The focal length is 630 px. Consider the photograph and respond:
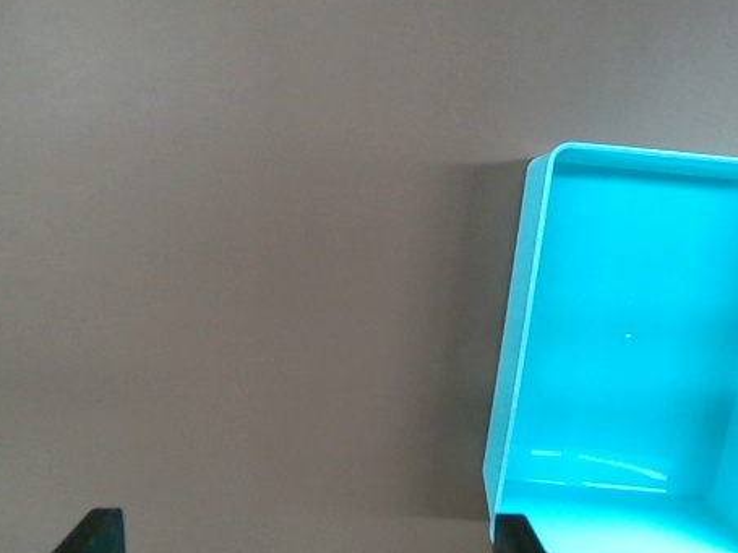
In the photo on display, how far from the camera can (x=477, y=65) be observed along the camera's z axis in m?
0.527

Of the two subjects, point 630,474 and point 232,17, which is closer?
point 232,17

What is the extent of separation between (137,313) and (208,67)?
8.90 inches

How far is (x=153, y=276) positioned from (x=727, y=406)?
1.770ft

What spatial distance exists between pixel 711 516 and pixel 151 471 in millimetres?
529

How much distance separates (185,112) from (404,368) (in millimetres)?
295

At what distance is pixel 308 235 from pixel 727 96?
371 millimetres

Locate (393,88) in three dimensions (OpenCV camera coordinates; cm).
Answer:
(2.0, -15.7, 53.1)

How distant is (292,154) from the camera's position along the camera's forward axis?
1.773ft

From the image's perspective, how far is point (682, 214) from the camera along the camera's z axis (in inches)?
21.56

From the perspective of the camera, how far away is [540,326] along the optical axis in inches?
22.32

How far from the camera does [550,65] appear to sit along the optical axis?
527 mm

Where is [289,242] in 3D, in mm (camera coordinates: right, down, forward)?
(-70, -30, 554)

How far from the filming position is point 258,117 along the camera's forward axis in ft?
1.755

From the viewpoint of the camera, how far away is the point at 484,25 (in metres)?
0.522

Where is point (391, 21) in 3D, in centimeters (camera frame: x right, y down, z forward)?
(1.8, -20.9, 52.1)

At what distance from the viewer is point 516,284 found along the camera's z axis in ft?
1.724

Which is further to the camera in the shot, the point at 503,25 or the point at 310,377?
the point at 310,377

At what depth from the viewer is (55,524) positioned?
0.603 metres

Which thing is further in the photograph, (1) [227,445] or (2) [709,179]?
(1) [227,445]

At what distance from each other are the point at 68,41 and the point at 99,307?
229mm
